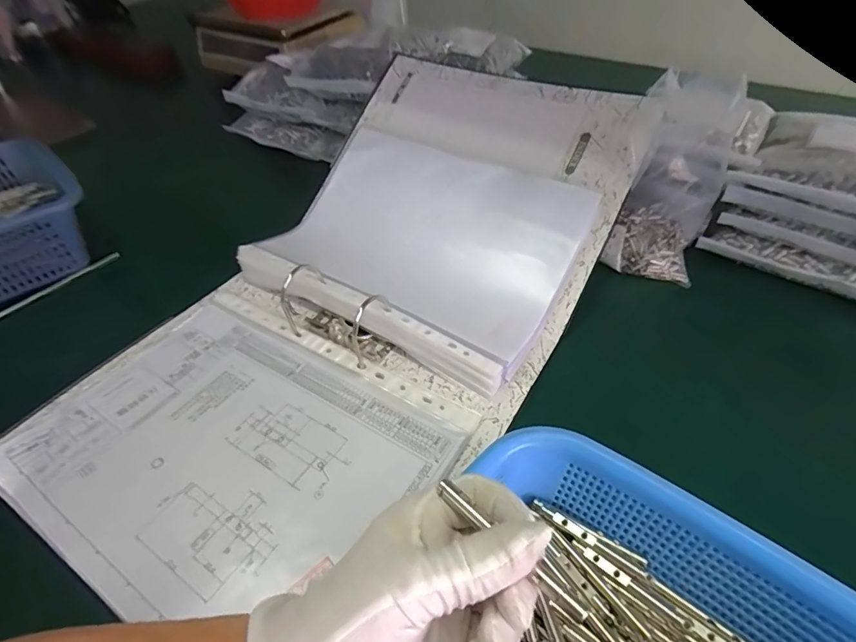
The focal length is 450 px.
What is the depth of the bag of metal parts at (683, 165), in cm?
45.8
